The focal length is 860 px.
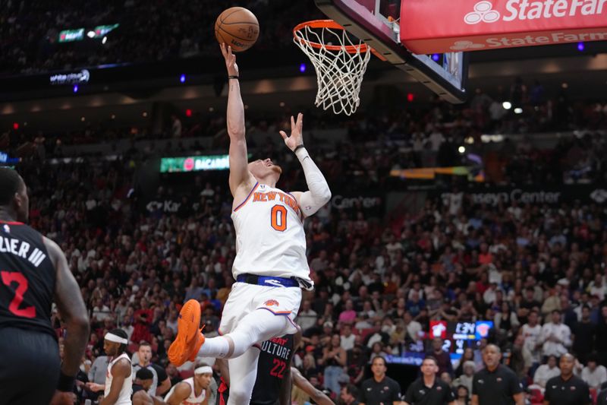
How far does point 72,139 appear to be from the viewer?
29.7 meters

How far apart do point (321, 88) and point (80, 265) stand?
1468 cm

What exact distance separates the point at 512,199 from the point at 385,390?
30.9 ft

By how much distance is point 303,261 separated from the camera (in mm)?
6395

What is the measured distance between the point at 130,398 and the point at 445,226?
1171cm

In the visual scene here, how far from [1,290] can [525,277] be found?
13668mm

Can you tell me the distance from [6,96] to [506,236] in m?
19.8

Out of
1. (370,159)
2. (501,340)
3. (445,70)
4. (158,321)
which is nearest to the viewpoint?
(445,70)

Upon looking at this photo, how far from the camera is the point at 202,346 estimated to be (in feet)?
17.5

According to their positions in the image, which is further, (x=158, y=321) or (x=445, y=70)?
(x=158, y=321)

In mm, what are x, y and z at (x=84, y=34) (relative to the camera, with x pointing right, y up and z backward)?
(-7221, 5531, -28375)

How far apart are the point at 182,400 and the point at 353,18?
5.07 metres

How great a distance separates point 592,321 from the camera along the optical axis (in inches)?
555

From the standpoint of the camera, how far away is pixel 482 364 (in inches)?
532

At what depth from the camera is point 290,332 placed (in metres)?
6.19

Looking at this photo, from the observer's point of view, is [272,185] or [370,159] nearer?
[272,185]

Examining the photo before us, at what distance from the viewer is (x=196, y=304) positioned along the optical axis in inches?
214

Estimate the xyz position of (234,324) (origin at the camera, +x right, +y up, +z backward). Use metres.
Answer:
(-0.49, -0.87, -6.12)

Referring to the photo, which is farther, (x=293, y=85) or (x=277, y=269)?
(x=293, y=85)

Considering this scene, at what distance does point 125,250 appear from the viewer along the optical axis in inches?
886

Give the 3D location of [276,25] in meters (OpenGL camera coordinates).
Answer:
(-0.78, 5.12, -24.92)

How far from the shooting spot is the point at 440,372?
43.6 feet

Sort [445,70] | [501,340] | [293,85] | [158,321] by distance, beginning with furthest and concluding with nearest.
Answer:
[293,85]
[158,321]
[501,340]
[445,70]
